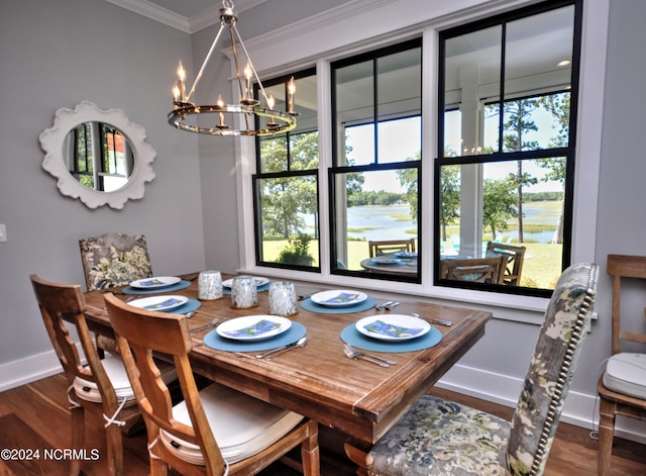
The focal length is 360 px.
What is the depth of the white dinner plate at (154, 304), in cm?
171.0
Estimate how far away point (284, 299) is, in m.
1.565
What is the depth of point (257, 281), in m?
2.072
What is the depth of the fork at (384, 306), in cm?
166.0
